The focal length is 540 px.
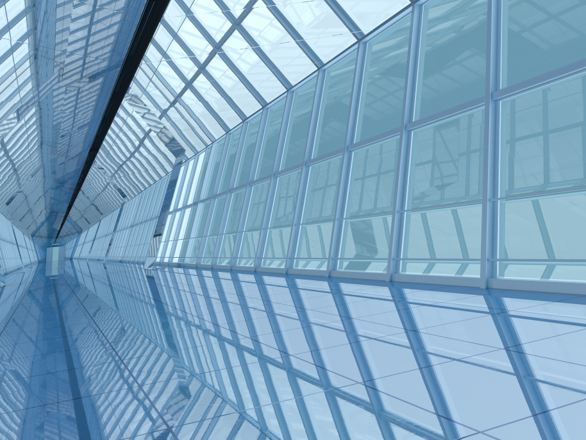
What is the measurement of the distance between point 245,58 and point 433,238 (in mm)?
34341

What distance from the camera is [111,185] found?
28.2 m

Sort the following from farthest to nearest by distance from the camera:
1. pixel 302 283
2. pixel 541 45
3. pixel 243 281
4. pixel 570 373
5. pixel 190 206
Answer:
pixel 541 45 > pixel 190 206 > pixel 243 281 > pixel 302 283 > pixel 570 373

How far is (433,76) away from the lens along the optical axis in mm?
45203

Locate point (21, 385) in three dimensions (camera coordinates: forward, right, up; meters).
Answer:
(4.23, -1.83, -1.05)

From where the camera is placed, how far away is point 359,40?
10.8m

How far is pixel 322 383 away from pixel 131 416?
100 cm

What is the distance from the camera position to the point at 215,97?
42.1 ft

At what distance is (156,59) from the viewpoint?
843 cm

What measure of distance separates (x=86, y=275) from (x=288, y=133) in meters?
17.3

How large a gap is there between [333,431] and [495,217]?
4.71 meters

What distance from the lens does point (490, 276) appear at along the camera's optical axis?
663 cm

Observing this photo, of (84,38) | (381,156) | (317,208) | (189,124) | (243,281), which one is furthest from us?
(381,156)

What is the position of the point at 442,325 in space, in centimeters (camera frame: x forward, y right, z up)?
(469, 117, -78)

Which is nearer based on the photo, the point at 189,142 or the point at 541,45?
the point at 189,142

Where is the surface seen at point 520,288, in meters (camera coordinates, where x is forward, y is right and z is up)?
(6.12, 2.38, -0.68)

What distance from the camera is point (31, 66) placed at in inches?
349

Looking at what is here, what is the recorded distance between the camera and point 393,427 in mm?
2609

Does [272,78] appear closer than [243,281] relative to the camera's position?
No

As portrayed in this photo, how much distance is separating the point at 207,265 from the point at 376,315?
13.2 meters

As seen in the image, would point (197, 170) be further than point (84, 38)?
Yes

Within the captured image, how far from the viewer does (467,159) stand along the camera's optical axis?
4526cm

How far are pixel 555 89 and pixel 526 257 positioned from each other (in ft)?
52.4
